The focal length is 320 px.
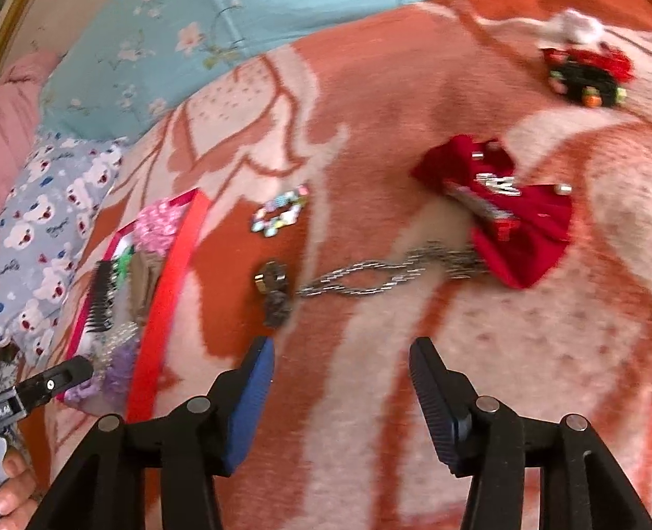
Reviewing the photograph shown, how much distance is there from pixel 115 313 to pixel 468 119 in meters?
0.466

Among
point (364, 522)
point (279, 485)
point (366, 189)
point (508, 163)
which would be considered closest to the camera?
point (364, 522)

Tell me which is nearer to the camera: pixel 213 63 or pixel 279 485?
pixel 279 485

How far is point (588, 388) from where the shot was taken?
93 millimetres

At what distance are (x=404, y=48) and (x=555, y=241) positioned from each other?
354mm

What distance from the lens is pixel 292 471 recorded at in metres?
0.144

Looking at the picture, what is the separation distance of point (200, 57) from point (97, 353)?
0.522 m

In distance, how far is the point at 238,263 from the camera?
1.025 feet

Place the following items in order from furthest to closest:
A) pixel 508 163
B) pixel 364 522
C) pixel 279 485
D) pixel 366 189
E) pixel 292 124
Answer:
pixel 292 124 → pixel 366 189 → pixel 508 163 → pixel 279 485 → pixel 364 522

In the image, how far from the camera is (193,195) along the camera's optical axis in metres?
0.382

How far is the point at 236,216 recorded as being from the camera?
354mm

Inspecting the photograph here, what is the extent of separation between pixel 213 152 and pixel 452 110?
14.07 inches

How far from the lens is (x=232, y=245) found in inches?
12.92

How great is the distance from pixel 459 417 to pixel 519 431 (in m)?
0.016

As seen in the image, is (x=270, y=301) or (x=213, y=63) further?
(x=213, y=63)

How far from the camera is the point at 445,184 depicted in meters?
0.197

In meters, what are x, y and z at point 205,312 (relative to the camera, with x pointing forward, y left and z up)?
(0.290, 0.116, -0.046)

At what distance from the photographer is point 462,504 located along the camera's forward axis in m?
0.096

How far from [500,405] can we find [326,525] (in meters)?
0.109

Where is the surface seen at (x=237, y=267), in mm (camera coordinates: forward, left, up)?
(310, 88, -3)

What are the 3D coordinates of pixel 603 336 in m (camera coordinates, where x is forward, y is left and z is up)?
(0.101, -0.124, -0.033)

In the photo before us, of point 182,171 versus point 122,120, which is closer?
point 182,171

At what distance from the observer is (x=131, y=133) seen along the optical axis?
615 millimetres
